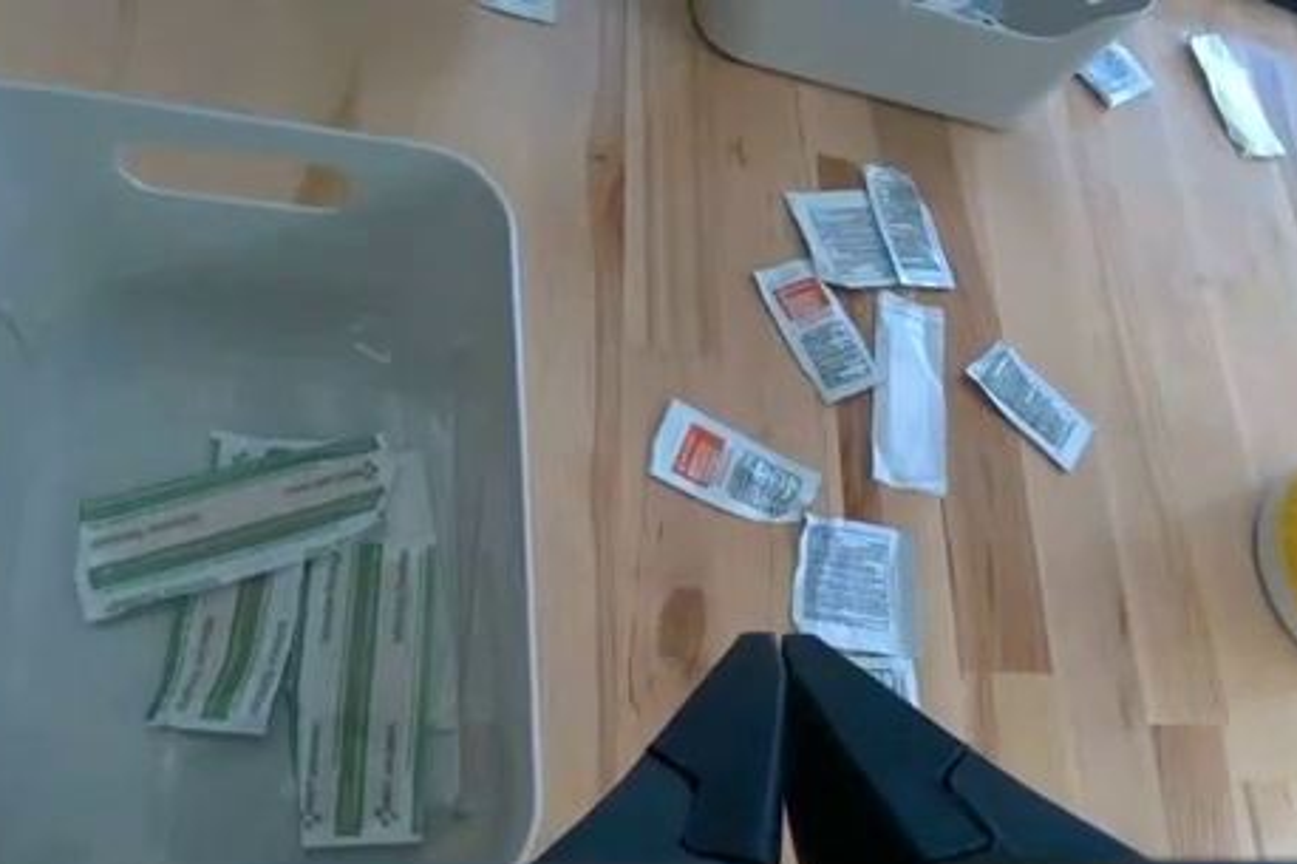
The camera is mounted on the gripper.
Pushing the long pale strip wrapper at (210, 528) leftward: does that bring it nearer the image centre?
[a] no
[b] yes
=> [a]
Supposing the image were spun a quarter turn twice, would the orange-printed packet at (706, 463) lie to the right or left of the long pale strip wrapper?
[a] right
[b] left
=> [b]
